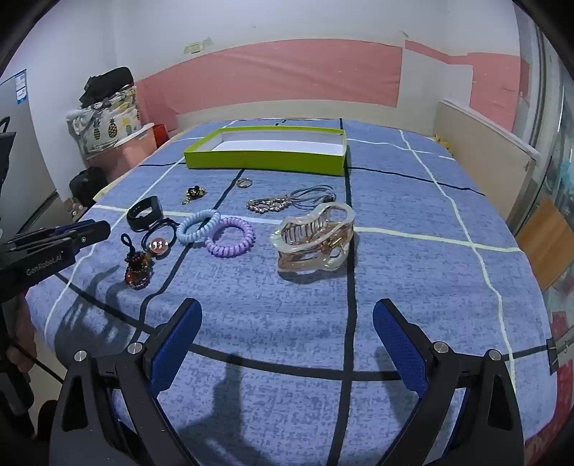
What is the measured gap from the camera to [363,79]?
1.098 meters

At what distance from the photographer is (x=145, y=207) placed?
0.280 meters

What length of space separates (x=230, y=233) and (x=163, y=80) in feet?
6.515

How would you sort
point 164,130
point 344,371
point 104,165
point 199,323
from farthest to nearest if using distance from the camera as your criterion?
1. point 164,130
2. point 104,165
3. point 344,371
4. point 199,323

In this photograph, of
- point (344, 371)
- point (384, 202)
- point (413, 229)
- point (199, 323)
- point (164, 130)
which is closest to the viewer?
point (199, 323)

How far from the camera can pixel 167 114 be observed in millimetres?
1516

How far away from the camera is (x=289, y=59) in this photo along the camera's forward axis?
3.625ft

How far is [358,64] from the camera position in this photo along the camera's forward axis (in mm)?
1030

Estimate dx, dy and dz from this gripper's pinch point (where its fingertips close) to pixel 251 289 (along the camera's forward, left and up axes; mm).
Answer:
(50, 30, -4)

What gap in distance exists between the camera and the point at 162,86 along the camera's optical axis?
4.342 feet

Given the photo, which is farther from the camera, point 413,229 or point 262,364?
point 413,229

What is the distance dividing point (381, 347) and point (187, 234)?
0.670 ft

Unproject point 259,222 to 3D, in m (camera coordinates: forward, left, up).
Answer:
(0.244, 0.030, 0.021)

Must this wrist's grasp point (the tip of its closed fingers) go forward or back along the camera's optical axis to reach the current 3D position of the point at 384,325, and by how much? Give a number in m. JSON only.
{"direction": "back", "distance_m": 0.035}

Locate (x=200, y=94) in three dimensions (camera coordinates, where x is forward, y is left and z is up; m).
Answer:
(1.373, 0.675, 1.159)

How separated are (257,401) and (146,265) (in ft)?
0.528

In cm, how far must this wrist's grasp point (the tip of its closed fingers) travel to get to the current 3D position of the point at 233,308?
5.3

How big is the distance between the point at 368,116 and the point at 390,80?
32.3 centimetres

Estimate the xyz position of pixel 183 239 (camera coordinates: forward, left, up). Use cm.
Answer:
(21.4, 10.7, 0.2)

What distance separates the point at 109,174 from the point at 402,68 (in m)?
2.148

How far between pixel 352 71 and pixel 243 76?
0.760m

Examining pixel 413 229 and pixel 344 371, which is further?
pixel 413 229

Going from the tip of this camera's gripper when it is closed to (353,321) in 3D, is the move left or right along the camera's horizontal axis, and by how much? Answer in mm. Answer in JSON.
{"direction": "right", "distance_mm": 48}

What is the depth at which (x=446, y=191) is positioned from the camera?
29.4cm

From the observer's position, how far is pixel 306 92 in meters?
1.260

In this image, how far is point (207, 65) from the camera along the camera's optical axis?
118.9 centimetres

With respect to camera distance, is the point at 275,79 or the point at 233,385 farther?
the point at 275,79
